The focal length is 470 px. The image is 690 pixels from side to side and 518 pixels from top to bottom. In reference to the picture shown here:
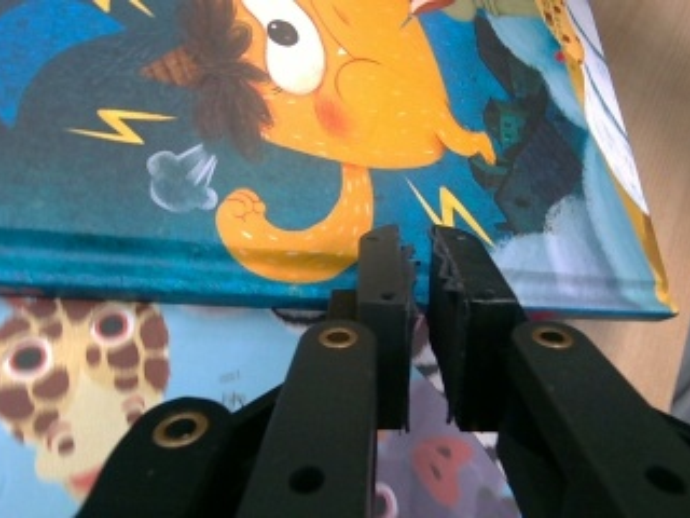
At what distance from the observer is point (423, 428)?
109 mm

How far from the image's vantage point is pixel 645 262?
0.136m

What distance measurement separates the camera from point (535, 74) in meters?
0.154

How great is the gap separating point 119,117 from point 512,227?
0.095 metres

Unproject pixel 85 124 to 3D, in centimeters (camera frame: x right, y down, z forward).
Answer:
(-5.4, -2.8, 10.0)

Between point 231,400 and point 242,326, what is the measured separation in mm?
16

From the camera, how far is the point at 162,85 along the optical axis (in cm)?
9.5

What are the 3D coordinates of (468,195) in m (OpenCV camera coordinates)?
(0.031, -0.016, 0.117)

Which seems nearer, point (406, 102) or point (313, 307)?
point (313, 307)

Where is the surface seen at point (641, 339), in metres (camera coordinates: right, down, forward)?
(0.110, 0.030, 0.168)

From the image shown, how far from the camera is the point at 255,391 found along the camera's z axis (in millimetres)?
101

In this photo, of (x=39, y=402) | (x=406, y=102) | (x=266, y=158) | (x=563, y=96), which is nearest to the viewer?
(x=39, y=402)

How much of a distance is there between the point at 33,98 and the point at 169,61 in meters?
0.029

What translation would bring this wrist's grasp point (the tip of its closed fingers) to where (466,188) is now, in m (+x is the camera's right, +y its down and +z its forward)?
(0.016, -0.020, 0.007)

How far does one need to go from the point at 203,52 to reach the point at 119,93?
20 millimetres

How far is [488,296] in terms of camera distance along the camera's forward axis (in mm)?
75

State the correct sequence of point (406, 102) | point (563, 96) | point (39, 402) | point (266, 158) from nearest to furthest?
point (39, 402) < point (266, 158) < point (406, 102) < point (563, 96)

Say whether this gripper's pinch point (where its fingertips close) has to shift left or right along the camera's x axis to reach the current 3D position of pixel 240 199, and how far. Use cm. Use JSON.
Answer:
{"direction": "left", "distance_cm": 3.9}

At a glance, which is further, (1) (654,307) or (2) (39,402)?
(1) (654,307)

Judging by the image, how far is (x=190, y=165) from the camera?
105mm

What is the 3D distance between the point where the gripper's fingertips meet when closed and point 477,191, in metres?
0.030

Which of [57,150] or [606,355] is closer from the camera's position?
[57,150]

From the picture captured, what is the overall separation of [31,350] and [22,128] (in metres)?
0.044

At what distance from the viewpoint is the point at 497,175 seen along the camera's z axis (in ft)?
0.436

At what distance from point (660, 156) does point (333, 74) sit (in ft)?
0.565

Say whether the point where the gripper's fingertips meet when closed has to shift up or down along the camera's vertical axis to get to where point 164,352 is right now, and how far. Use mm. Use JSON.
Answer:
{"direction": "down", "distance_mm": 17}

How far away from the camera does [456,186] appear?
0.117m
